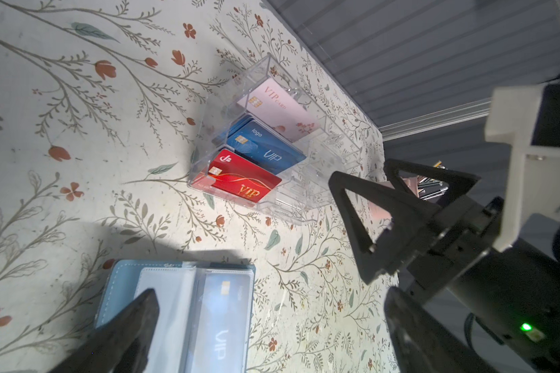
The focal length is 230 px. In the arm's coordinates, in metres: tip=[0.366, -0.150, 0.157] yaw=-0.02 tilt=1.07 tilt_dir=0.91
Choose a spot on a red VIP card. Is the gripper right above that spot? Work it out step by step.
Red VIP card: at (241, 179)
Going straight down, the gripper lands at: (154, 279)
Gap right in the picture ≈ 0.069 m
Gap up in the picture ≈ 0.082 m
Picture right, in the arm's axes = (cos(yaw), sin(yaw)) = (cos(-0.02), sin(-0.02)) = (1.000, -0.020)
Picture up, in the arm's axes = (-sin(yaw), cos(yaw)) = (0.020, 1.000)
Move = gap right × picture right + gap up × picture up = 0.069 × (1.000, -0.020) + 0.082 × (0.020, 1.000) = (0.071, 0.081) m
Goal = tip + move = (0.366, -0.150) + (0.071, 0.081) = (0.437, -0.069) m
Distance to move = √(0.071² + 0.081²) = 0.108 m
Lined up (within 0.02 m)? 0.108 ≥ 0.02, so no
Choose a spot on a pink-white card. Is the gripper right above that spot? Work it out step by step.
Pink-white card: at (273, 106)
Going straight down, the gripper lands at: (154, 279)
Gap right in the picture ≈ 0.062 m
Gap up in the picture ≈ 0.136 m
Picture right, in the arm's axes = (cos(yaw), sin(yaw)) = (cos(-0.02), sin(-0.02)) = (1.000, -0.020)
Picture up, in the arm's axes = (-sin(yaw), cos(yaw)) = (0.020, 1.000)
Move = gap right × picture right + gap up × picture up = 0.062 × (1.000, -0.020) + 0.136 × (0.020, 1.000) = (0.065, 0.135) m
Goal = tip + move = (0.366, -0.150) + (0.065, 0.135) = (0.431, -0.015) m
Distance to move = √(0.065² + 0.135²) = 0.150 m
Lined up (within 0.02 m)? 0.150 ≥ 0.02, so no
